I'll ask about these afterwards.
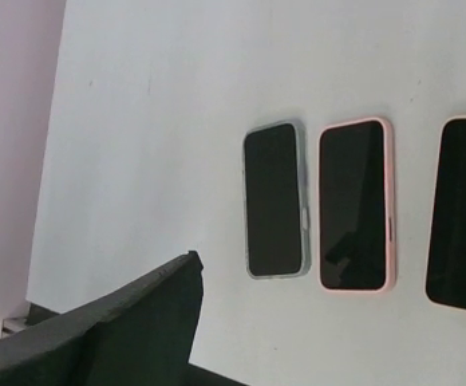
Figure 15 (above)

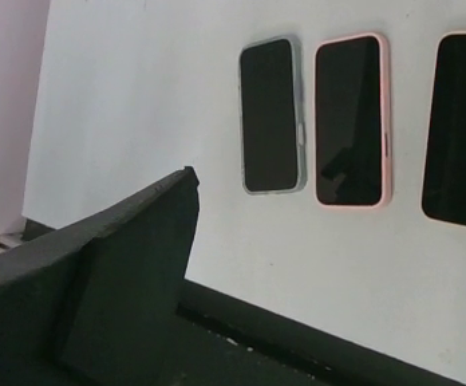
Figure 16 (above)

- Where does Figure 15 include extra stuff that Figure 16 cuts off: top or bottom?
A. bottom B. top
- B.
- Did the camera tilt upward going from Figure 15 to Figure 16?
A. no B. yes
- A.
